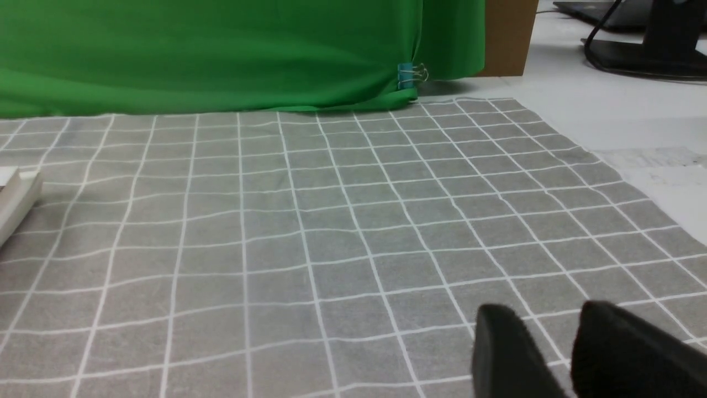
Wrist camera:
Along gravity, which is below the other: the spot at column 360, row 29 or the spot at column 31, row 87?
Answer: It's the spot at column 31, row 87.
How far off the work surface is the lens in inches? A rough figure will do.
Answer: The camera is at 9 inches.
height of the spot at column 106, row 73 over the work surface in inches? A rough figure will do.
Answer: Its height is 2 inches.
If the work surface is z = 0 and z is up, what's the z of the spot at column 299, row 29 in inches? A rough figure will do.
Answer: It's 4 inches up.
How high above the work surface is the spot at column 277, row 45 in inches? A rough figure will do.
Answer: It's 3 inches up.
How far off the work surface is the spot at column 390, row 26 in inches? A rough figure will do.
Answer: Its height is 4 inches.
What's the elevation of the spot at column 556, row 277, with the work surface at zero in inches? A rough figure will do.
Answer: Its height is 0 inches.
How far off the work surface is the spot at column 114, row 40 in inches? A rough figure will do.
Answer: Its height is 3 inches.
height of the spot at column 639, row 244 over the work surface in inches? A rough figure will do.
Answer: Its height is 0 inches.
